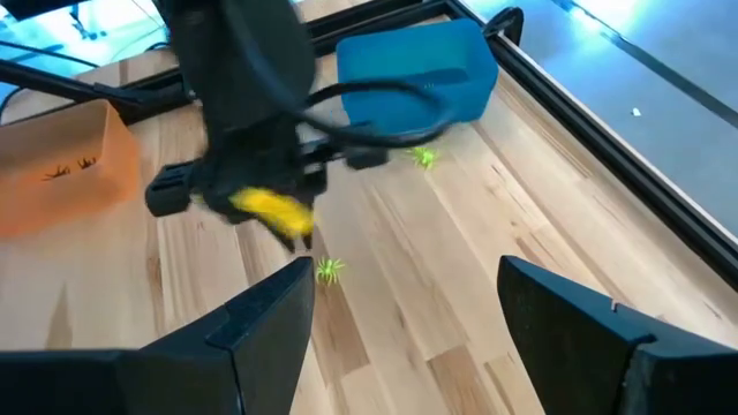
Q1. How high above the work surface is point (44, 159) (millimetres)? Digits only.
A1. 17

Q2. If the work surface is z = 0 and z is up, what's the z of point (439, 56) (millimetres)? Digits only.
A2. 20

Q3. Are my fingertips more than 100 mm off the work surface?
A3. Yes

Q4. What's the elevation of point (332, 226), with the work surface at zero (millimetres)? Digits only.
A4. 0

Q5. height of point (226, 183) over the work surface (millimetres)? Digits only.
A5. 186

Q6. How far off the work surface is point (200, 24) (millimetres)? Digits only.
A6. 264

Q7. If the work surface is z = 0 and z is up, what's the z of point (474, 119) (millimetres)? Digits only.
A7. 0

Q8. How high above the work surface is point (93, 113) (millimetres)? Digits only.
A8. 54

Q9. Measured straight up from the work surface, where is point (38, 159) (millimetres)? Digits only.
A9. 18

